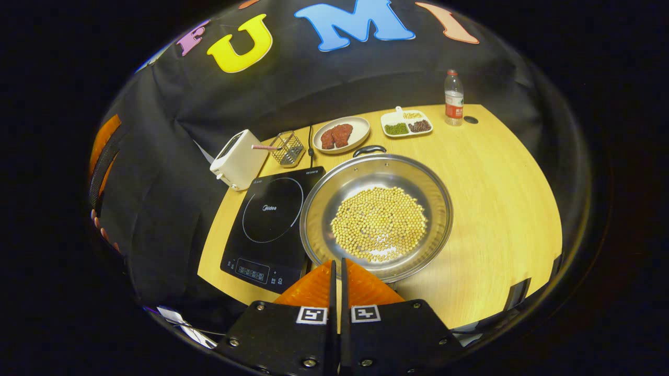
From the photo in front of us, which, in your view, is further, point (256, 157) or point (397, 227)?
point (256, 157)

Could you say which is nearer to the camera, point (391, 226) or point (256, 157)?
point (391, 226)

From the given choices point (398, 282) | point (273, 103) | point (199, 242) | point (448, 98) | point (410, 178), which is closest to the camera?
point (398, 282)

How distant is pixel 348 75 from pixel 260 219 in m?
0.61

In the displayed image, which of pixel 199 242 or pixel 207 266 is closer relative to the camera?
pixel 207 266

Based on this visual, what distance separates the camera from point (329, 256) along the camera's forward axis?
27.7cm

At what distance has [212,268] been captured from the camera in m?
0.40

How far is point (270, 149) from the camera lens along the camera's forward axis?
0.49m

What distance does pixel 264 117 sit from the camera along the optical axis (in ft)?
2.12

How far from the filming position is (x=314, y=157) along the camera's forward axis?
55.5 centimetres

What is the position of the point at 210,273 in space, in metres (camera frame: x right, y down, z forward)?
(-0.426, 0.316, 0.385)

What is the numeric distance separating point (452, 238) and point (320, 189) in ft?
0.94

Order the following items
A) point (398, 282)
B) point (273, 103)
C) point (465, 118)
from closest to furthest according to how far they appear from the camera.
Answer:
point (398, 282) < point (465, 118) < point (273, 103)

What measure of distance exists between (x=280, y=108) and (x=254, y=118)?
149 mm

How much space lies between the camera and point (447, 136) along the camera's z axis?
1.312 ft

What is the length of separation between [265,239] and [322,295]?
1.005ft

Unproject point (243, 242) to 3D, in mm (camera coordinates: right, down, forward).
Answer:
(-233, 145, 361)

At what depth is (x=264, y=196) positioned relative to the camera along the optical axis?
433 mm

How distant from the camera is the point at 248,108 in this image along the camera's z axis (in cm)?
59.3

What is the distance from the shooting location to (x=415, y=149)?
42.2 cm

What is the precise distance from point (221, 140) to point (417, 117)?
0.92 meters

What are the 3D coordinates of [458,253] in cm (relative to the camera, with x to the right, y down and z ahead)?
(22.7, 12.8, 23.1)

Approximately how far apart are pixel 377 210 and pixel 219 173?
0.52m
